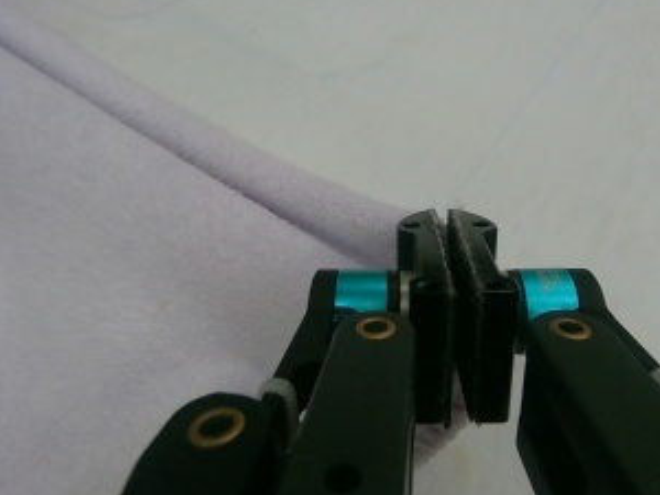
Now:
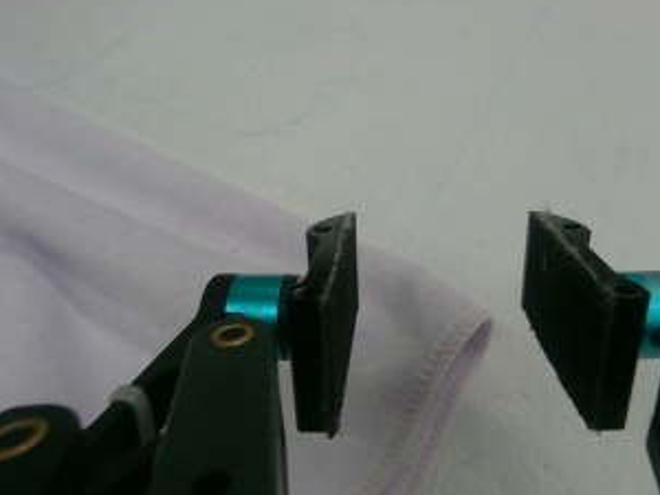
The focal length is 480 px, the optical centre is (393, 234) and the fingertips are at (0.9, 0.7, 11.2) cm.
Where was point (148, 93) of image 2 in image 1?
[230, 31]
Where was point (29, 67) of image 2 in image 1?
out of view
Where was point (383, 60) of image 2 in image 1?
[451, 24]
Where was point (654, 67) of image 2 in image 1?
out of view
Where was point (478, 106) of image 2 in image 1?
[539, 72]
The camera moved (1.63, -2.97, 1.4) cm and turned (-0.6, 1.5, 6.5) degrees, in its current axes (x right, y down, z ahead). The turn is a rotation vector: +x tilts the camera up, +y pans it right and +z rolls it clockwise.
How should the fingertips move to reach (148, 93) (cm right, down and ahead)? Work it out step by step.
Match in image 1: (230, 31)
Lens distortion: small
Without the rotation = (230, 31) rotated by (0.6, -1.5, -6.5) degrees = (193, 44)
Parallax in y = 44 - 93 = -49 px
Pixels from centre = 44 - 234 = -190 px
Depth = (focal length * move down - pixels from centre * move ahead) / parallax = (480 * (-2.97) - (-190) * 1.4) / (-49) = (-1425.6 - (-266)) / (-49) = -1159.6 / (-49) = 23.7 cm
Right of the camera = (x - centre x) * depth / focal length = (148 - 393) * 23.7 / 480 = -12.1 cm
Down from the camera = (y - centre y) * depth / focal length = (93 - 234) * 23.7 / 480 = -7.0 cm
Offset = (right, down, depth) - fingertips = (-12.1, -7.0, 23.7) - (0.9, 0.7, 11.2) = (-13.0, -7.7, 12.5) cm
Between the fingers? no
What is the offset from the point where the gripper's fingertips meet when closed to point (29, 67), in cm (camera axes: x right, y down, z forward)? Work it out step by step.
Match in image 1: out of view, so can't triangulate
Depth by eye ≈ 25.6 cm
Right of the camera ≈ -19.6 cm
Down from the camera ≈ -9.1 cm
Offset = (right, down, depth) - fingertips = (-19.6, -9.1, 25.6) - (0.9, 0.7, 11.2) = (-20.5, -9.8, 14.4) cm
Between the fingers? no
